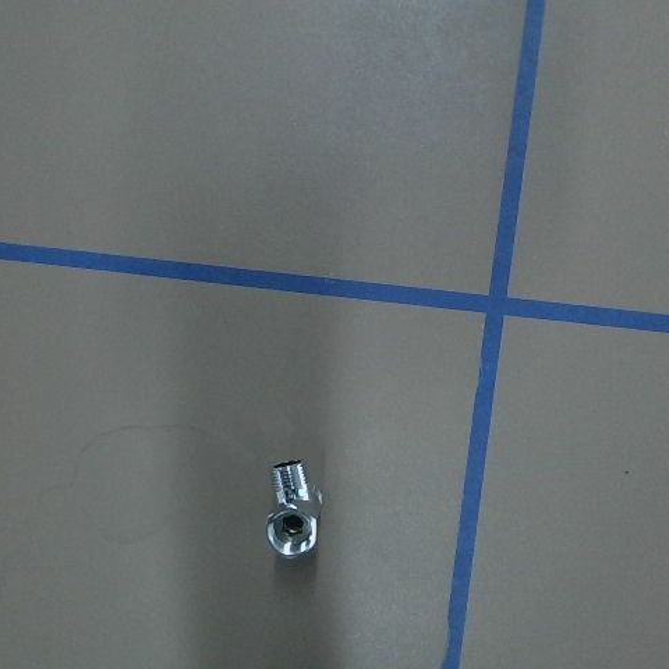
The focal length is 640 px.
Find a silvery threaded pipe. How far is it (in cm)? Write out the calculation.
Pixel: (293, 526)
Endpoints: (289, 558), (299, 460)
Size in the image = sqrt((299 - 289)^2 + (558 - 460)^2) = 99 px
Actual size ≈ 4.9 cm
Distance = focal length * actual size / size in the image = 640 * 4.9 / 99 = 31.7 cm
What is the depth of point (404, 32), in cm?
35.7
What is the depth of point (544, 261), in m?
0.354
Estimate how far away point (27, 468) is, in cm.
38.1
